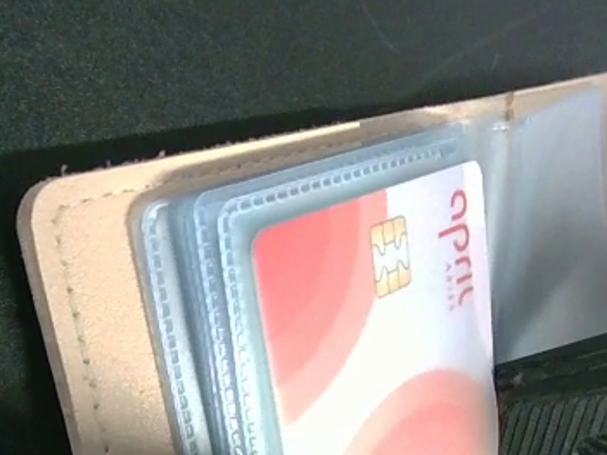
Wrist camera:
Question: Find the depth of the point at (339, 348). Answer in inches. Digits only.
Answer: 3.9

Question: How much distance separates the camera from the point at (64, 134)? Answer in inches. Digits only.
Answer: 3.3

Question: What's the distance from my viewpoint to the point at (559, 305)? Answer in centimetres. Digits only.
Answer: 15.8

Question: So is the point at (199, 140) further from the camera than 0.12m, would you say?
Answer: No

